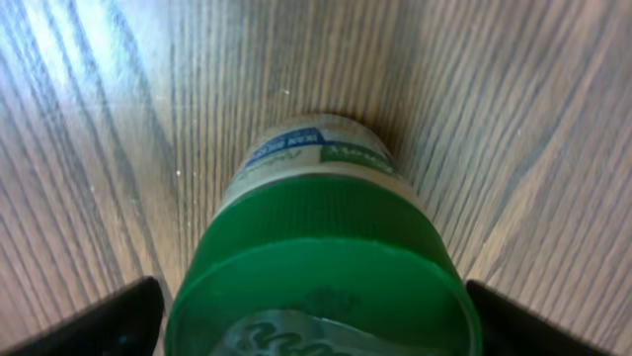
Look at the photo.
Aligning with the green lid. Lateral correction? Vertical correction?
=> Right: 0.002 m and up: 0.036 m.
What depth would a depth sensor at the camera report for the green lid?
=> 0.057 m.
